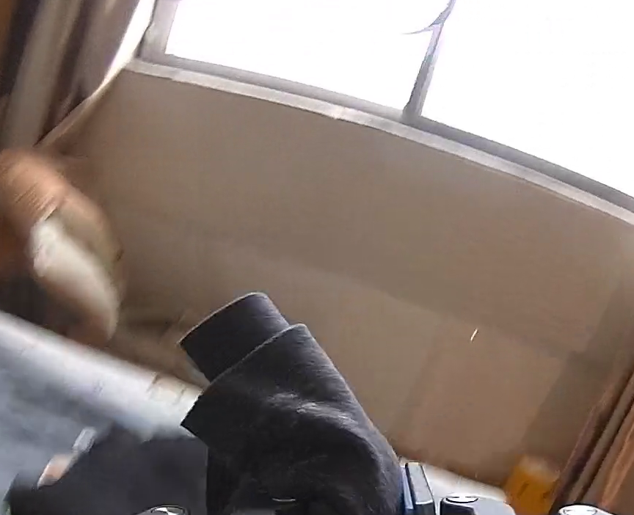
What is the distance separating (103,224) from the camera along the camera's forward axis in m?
1.27

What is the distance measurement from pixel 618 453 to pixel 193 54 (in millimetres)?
1560

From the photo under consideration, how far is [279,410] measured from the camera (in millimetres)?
105

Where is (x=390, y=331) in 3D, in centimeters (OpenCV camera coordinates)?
(18.6, 18.8, 138.8)

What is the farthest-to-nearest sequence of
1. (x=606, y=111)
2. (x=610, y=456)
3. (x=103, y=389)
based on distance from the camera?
(x=606, y=111), (x=610, y=456), (x=103, y=389)

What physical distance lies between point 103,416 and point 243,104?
952 mm

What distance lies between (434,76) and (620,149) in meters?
0.53

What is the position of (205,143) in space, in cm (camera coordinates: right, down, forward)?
(-29.8, -30.6, 141.9)

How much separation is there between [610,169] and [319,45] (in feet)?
2.79

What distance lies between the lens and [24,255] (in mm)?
1158

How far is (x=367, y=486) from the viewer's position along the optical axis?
0.10 metres

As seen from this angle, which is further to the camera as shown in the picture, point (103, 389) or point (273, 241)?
point (273, 241)

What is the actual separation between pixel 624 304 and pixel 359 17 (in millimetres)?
1045

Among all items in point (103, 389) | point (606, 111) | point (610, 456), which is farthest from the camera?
point (606, 111)

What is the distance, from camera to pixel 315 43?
1457 mm

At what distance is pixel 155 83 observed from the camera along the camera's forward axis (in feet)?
4.65

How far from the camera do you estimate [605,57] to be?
4.071ft

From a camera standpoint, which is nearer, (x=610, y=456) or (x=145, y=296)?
(x=610, y=456)

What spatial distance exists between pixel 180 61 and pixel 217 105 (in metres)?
0.27

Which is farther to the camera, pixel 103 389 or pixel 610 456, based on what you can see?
pixel 610 456

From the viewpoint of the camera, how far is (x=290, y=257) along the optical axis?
4.637 ft

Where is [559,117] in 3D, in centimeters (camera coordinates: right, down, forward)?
(62.0, -38.5, 131.1)

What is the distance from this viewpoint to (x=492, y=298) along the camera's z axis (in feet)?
4.34
